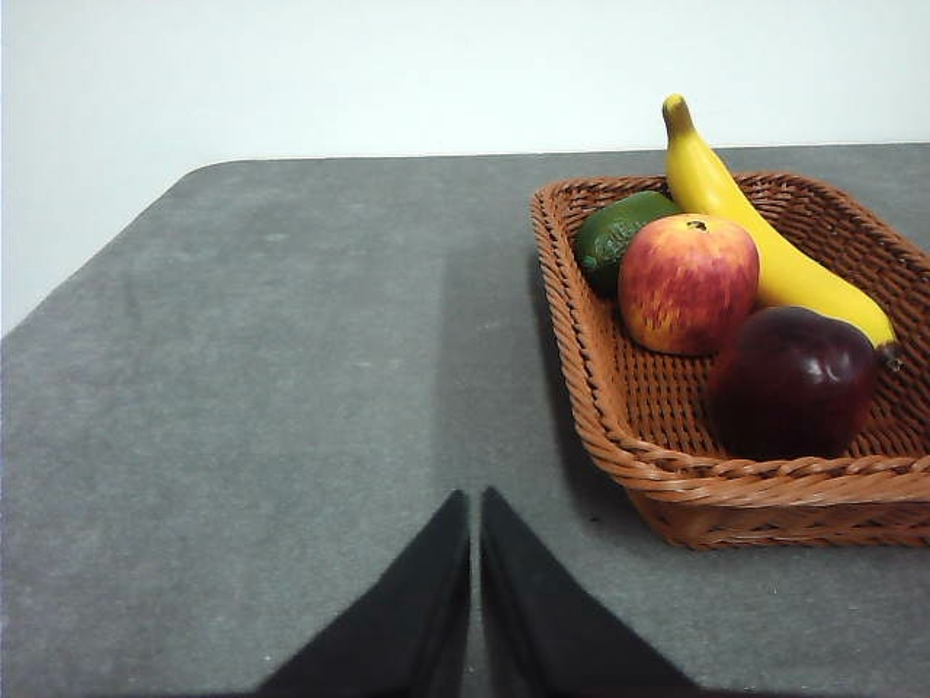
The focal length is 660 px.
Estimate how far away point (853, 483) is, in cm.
20.5
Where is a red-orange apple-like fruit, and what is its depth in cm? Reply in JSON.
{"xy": [689, 269], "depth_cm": 31.9}
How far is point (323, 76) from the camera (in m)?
0.66
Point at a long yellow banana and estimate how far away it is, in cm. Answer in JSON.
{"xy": [792, 279], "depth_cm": 34.7}
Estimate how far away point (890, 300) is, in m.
0.34
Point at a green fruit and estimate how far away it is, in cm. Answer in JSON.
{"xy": [605, 233], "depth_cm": 38.8}
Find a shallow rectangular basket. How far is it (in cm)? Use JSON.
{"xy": [637, 399], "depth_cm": 32.4}
